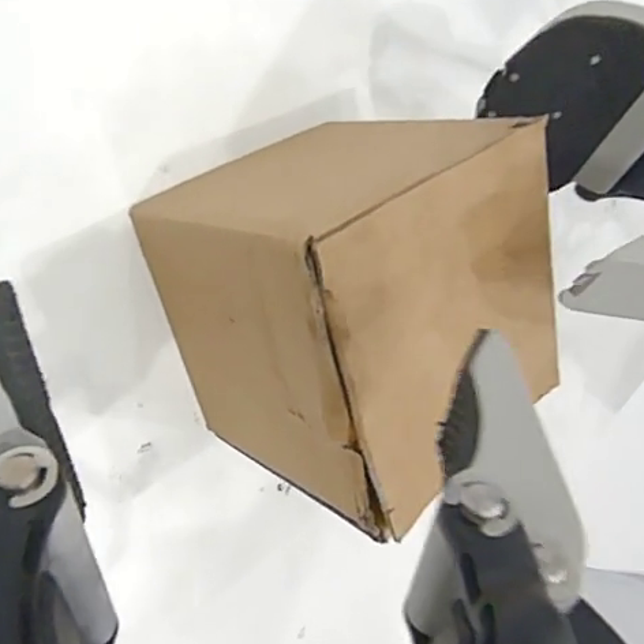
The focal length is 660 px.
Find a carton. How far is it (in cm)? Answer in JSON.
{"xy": [349, 288], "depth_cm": 13.8}
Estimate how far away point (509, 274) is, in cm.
17.0
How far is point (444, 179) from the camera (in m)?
0.148
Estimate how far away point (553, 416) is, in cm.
36.4
